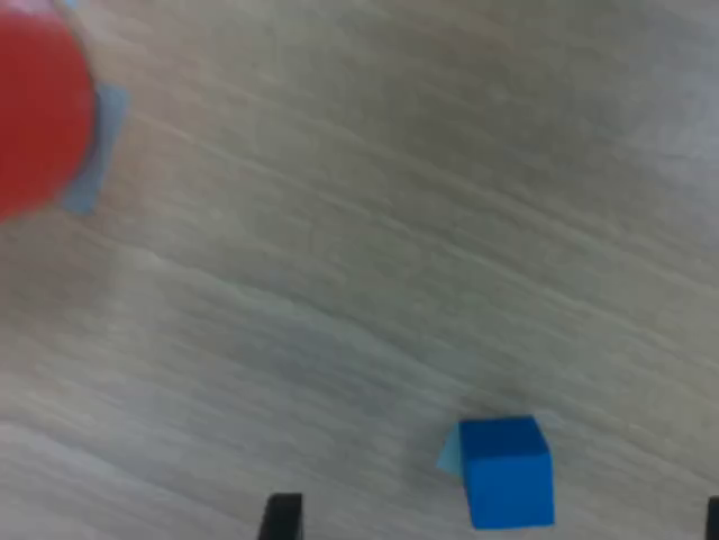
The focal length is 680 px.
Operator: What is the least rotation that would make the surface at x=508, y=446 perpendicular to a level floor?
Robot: approximately 4 deg
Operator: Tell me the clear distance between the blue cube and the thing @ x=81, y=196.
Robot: approximately 14.1 cm
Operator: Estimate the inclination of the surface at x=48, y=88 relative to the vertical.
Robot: approximately 7 deg
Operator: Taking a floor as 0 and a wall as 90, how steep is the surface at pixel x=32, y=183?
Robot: approximately 84 deg
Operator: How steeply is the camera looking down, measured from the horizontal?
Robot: approximately 76 deg
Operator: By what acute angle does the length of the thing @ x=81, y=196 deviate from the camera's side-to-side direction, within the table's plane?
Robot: approximately 67 deg
